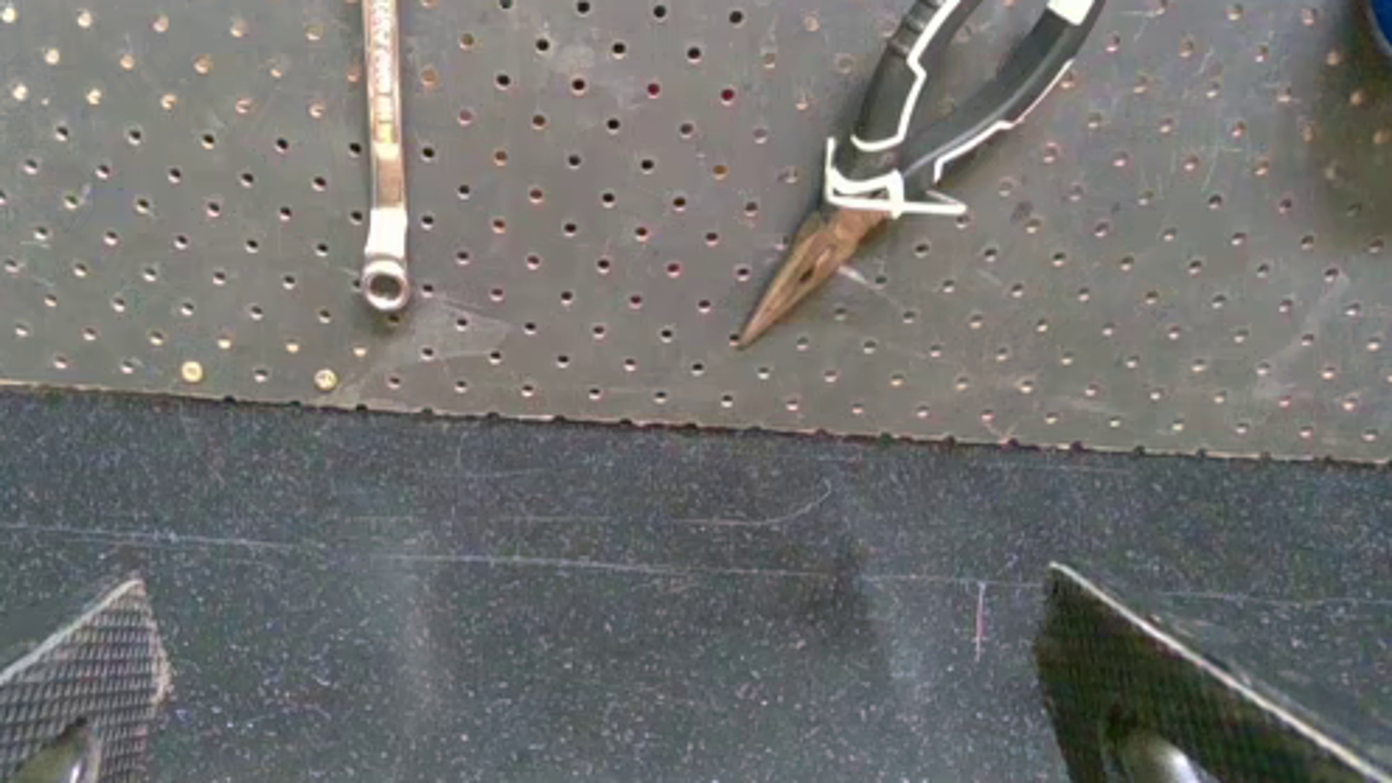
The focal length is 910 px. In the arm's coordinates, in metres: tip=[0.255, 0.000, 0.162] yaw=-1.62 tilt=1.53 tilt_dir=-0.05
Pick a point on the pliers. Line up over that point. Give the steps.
Pliers: at (885, 172)
Going straight down, the gripper lands: below the picture
Offset right in the picture ≈ 0.090 m
Offset up in the picture ≈ 0.224 m
Picture right, in the arm's axes = (cos(yaw), sin(yaw)) = (cos(-1.62), sin(-1.62)) = (-0.049, -0.999)
Picture up, in the arm's axes = (-sin(yaw), cos(yaw)) = (0.999, -0.049)
Move = offset right * picture right + offset up * picture up = 0.090 * (-0.049, -0.999) + 0.224 * (0.999, -0.049) = (0.219, -0.101) m
Target = tip + move = (0.255, 0.000) + (0.219, -0.101) = (0.474, -0.101) m
Length of the move = sqrt(0.219^2 + (-0.101)^2) = 0.241 m
Lined up already (within 0.02 m)? 0.241 >= 0.02, so no
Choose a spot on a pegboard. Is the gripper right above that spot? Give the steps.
Pegboard: at (37, 172)
Going straight down, the gripper lands: below the picture
Offset right in the picture ≈ -0.205 m
Offset up in the picture ≈ 0.224 m
Picture right, in the arm's axes = (cos(yaw), sin(yaw)) = (cos(-1.62), sin(-1.62)) = (-0.049, -0.999)
Picture up, in the arm's axes = (-sin(yaw), cos(yaw)) = (0.999, -0.049)
Move = offset right * picture right + offset up * picture up = -0.205 * (-0.049, -0.999) + 0.224 * (0.999, -0.049) = (0.234, 0.194) m
Target = tip + move = (0.255, 0.000) + (0.234, 0.194) = (0.489, 0.194) m
Length of the move = sqrt(0.234^2 + 0.194^2) = 0.304 m
Lined up (within 0.02 m)? 0.304 >= 0.02, so no
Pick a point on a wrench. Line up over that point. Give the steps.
Wrench: at (391, 220)
Going straight down, the gripper lands: below the picture
Offset right in the picture ≈ -0.076 m
Offset up in the picture ≈ 0.225 m
Picture right, in the arm's axes = (cos(yaw), sin(yaw)) = (cos(-1.62), sin(-1.62)) = (-0.049, -0.999)
Picture up, in the arm's axes = (-sin(yaw), cos(yaw)) = (0.999, -0.049)
Move = offset right * picture right + offset up * picture up = -0.076 * (-0.049, -0.999) + 0.225 * (0.999, -0.049) = (0.228, 0.065) m
Target = tip + move = (0.255, 0.000) + (0.228, 0.065) = (0.483, 0.065) m
Length of the move = sqrt(0.228^2 + 0.065^2) = 0.237 m
Lined up already (within 0.02 m)? 0.237 >= 0.02, so no
